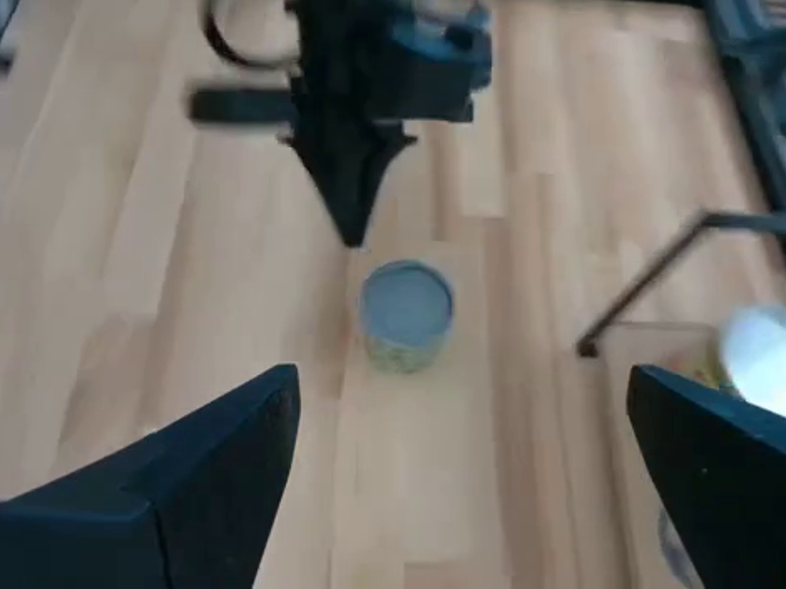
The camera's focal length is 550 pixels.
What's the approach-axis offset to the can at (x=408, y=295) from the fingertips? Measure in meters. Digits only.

0.243

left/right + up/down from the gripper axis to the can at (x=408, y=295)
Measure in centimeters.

1.9 left, then 7.5 down

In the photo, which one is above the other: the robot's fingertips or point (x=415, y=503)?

the robot's fingertips

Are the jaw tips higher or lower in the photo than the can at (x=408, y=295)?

lower

